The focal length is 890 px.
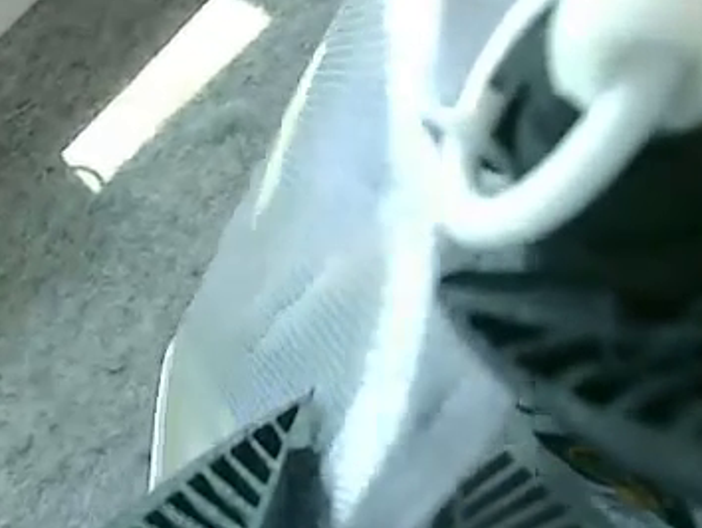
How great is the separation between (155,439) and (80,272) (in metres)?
0.096

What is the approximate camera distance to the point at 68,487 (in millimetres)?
316

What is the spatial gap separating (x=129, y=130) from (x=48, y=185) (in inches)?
1.77

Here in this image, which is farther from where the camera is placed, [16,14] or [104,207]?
[16,14]

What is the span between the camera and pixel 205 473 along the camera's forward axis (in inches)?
4.48

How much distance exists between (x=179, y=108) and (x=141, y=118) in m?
0.019

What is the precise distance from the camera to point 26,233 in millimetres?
399

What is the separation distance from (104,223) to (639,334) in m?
0.342

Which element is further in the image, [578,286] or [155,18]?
[155,18]

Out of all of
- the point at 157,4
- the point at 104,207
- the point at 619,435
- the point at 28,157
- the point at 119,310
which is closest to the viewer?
the point at 619,435

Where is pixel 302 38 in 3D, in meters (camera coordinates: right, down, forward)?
(-0.023, -0.105, 0.421)

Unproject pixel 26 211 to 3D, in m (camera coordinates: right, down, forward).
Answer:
(-0.147, -0.024, 0.407)

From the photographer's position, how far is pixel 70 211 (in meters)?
0.399

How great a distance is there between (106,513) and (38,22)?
299mm

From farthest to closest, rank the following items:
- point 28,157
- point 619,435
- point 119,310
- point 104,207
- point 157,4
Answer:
point 157,4 → point 28,157 → point 104,207 → point 119,310 → point 619,435

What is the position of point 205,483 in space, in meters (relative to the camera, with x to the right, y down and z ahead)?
(-0.018, 0.028, 0.112)

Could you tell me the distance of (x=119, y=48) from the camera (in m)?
0.458

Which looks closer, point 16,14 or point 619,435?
point 619,435

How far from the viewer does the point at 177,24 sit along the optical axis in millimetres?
456

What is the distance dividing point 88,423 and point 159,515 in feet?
0.785

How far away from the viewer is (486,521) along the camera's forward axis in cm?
9.8

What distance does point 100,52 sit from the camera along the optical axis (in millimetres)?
462

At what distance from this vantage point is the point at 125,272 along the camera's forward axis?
1.206ft
